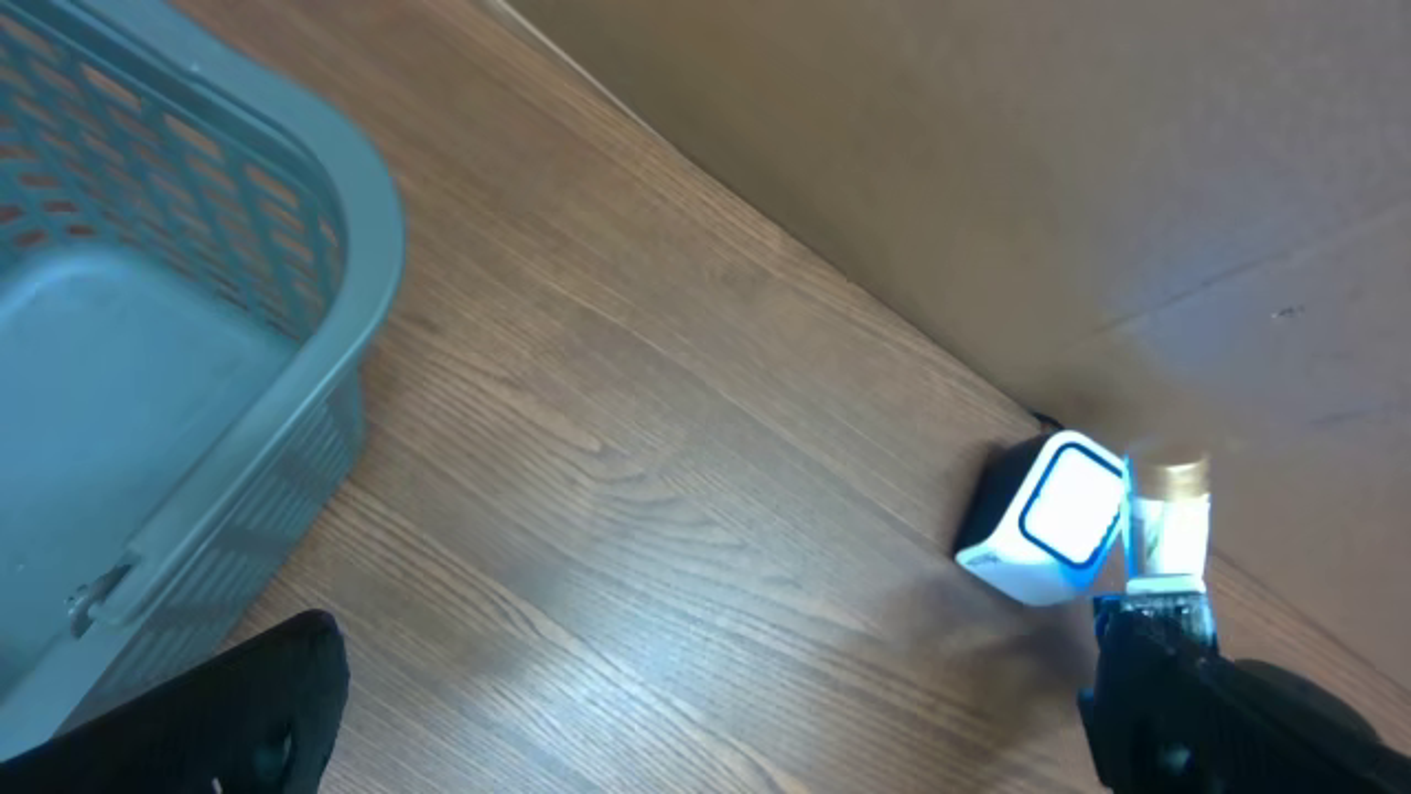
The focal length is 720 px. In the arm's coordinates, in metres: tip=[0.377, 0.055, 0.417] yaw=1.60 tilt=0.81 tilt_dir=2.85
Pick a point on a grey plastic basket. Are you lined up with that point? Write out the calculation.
Grey plastic basket: pixel (188, 173)
Going straight down, the gripper lands at: (506, 627)
Error right in the image ~ -0.166 m
Error up in the image ~ 0.191 m
Image right, in the arm's axes = (cos(yaw), sin(yaw)) = (cos(1.60), sin(1.60)) = (-0.029, 1.000)
Image up, in the arm's axes = (-sin(yaw), cos(yaw)) = (-1.000, -0.029)
Move = error right * image right + error up * image up = -0.166 * (-0.029, 1.000) + 0.191 * (-1.000, -0.029) = (-0.186, -0.172) m
New position = tip + move = (0.377, 0.055) + (-0.186, -0.172) = (0.191, -0.117) m
Distance to move = sqrt((-0.186)**2 + (-0.172)**2) = 0.253 m
Lined up (within 0.02 m)? 0.253 >= 0.02, so no
